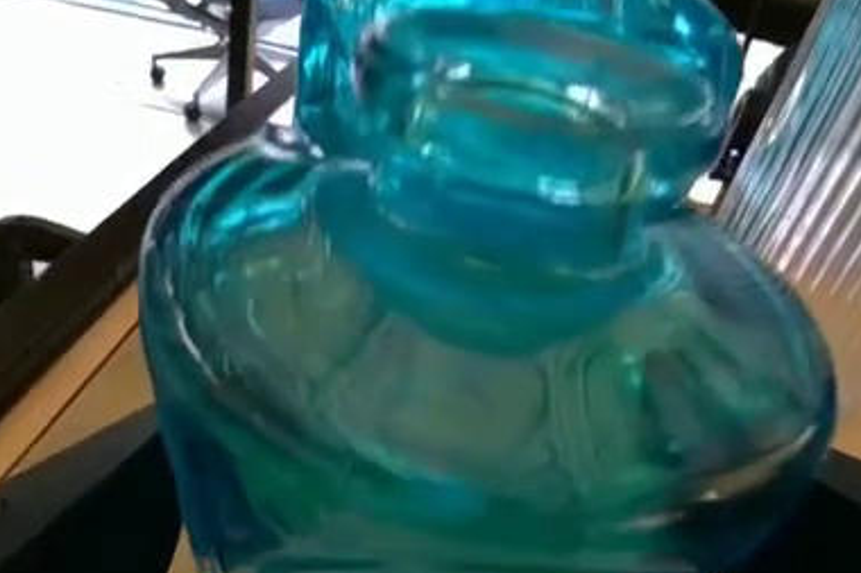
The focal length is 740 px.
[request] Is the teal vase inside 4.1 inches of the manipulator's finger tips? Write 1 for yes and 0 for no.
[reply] 1
